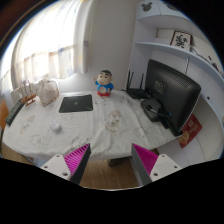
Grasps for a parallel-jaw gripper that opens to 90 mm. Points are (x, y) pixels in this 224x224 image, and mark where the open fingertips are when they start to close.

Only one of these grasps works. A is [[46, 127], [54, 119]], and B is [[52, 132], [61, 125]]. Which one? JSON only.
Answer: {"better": "B", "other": "slips"}

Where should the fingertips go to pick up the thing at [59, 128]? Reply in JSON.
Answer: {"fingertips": [[50, 130], [59, 122]]}

